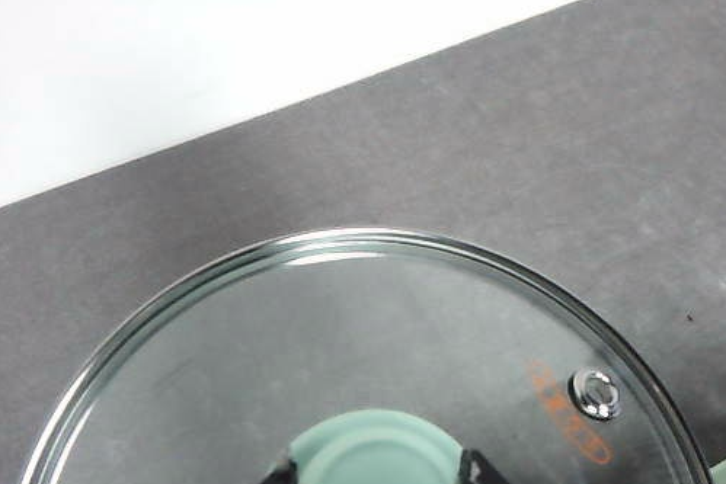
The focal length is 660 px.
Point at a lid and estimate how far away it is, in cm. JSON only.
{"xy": [429, 333], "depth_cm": 41.5}
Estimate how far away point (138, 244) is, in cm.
45.7
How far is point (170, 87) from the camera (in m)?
0.454
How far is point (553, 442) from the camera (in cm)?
38.8
